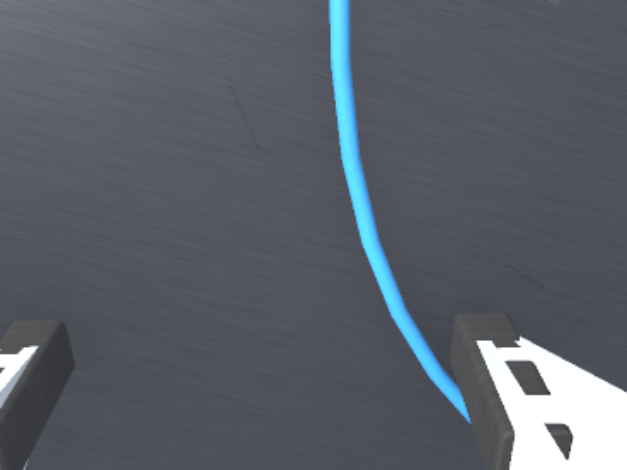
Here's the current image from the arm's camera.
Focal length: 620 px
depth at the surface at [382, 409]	5.3 inches.
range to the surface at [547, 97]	4.3 inches.
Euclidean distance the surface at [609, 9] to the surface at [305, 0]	2.0 inches.
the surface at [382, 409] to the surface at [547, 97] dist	2.8 inches.
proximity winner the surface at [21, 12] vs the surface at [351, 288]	The surface at [21, 12].
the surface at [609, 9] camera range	4.1 inches.
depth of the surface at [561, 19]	4.1 inches.
